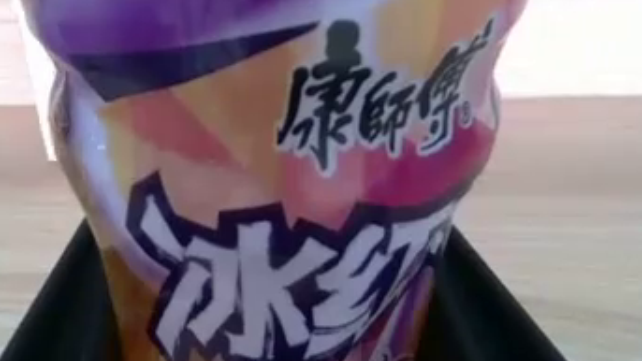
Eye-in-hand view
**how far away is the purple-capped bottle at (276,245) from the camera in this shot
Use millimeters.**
about 75 millimeters

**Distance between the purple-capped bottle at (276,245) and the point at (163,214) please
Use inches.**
about 0.6 inches

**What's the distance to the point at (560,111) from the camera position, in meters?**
about 0.366 meters

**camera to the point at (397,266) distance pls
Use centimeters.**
about 8.4 centimeters

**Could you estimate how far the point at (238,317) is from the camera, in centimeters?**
about 8.0 centimeters

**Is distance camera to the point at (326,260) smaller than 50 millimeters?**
no

